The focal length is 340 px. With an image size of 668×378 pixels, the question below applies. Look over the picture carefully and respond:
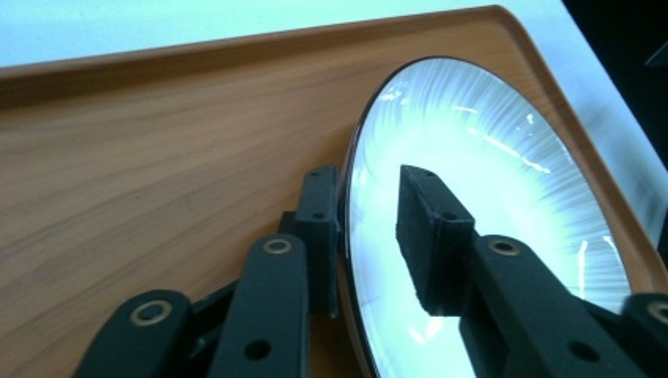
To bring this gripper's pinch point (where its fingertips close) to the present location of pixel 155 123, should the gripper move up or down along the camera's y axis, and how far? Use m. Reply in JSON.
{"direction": "up", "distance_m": 0.027}

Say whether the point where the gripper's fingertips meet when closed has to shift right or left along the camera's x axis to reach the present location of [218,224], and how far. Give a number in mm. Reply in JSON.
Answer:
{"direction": "left", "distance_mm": 47}

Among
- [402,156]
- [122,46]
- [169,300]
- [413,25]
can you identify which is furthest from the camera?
[413,25]

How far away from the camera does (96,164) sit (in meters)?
0.094

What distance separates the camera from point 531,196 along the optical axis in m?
0.191

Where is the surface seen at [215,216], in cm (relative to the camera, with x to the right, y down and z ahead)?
(-3.7, 0.9, 10.7)

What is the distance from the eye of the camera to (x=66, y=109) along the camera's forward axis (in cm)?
9.3

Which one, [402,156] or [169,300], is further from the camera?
[402,156]

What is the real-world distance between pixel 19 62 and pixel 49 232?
0.164ft

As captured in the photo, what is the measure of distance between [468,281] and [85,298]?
0.092 meters

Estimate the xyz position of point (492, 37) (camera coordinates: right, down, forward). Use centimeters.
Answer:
(12.6, -11.9, 26.7)

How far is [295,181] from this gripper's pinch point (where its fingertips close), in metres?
0.030

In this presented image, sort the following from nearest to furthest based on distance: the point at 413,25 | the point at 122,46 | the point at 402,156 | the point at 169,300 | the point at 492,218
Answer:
the point at 169,300 → the point at 122,46 → the point at 402,156 → the point at 492,218 → the point at 413,25

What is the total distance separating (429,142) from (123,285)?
136 millimetres

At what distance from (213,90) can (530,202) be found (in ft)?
0.571

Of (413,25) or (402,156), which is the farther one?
(413,25)

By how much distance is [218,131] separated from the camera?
0.117 m

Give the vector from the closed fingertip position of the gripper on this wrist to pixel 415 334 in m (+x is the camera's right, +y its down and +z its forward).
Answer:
(0.018, 0.044, 0.005)

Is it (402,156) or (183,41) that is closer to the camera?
(183,41)

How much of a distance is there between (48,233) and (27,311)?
18 mm

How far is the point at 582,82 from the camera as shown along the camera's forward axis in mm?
354

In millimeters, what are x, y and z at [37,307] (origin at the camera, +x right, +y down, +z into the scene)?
(-69, 28, 79)

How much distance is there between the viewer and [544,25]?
34.9 cm

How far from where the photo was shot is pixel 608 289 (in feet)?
0.579

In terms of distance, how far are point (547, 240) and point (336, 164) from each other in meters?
0.134

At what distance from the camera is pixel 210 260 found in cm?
10.2

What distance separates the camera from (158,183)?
0.101 meters
